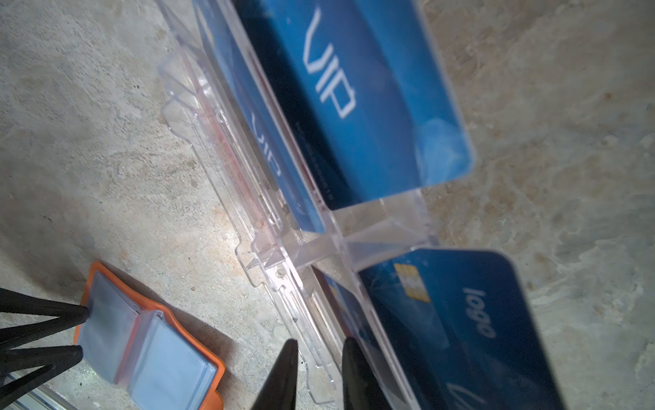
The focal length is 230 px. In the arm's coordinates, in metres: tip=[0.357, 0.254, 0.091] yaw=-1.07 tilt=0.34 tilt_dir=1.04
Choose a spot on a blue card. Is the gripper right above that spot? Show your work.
Blue card: at (461, 319)
Where the gripper would land: (332, 276)
Gap right in the picture ~ 0.042 m
Gap up in the picture ~ 0.034 m (as if seen from straight overhead; perspective puts the point's pixel below the landing spot)
Picture right, in the arm's axes = (cos(yaw), sin(yaw)) = (cos(-1.07), sin(-1.07)) = (0.480, -0.877)
Picture up, in the arm's axes = (-sin(yaw), cos(yaw)) = (0.877, 0.480)
Move = gap right * picture right + gap up * picture up = 0.042 * (0.480, -0.877) + 0.034 * (0.877, 0.480) = (0.050, -0.021) m
Target = tip + move = (0.357, 0.254) + (0.050, -0.021) = (0.407, 0.233) m
Length of the move = sqrt(0.050**2 + (-0.021)**2) = 0.054 m
Lined up (within 0.02 m)? 0.054 >= 0.02, so no
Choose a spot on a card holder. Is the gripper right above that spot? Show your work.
Card holder: at (102, 269)
Where the gripper would land: (332, 276)
Gap right in the picture ~ -0.202 m
Gap up in the picture ~ -0.007 m (as if seen from straight overhead; perspective puts the point's pixel above the landing spot)
Picture right, in the arm's axes = (cos(yaw), sin(yaw)) = (cos(-1.07), sin(-1.07)) = (0.480, -0.877)
Picture up, in the arm's axes = (-sin(yaw), cos(yaw)) = (0.877, 0.480)
Move = gap right * picture right + gap up * picture up = -0.202 * (0.480, -0.877) + (-0.007) * (0.877, 0.480) = (-0.103, 0.174) m
Target = tip + move = (0.357, 0.254) + (-0.103, 0.174) = (0.254, 0.428) m
Length of the move = sqrt((-0.103)**2 + 0.174**2) = 0.202 m
Lined up (within 0.02 m)? 0.202 >= 0.02, so no
